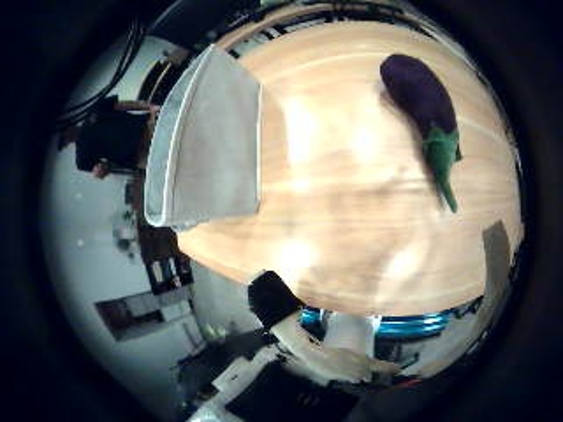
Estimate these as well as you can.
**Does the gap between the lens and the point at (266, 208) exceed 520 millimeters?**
No

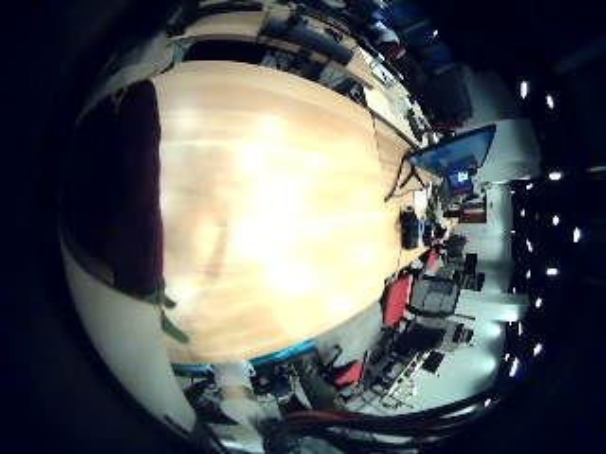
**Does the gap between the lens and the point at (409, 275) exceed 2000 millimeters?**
No

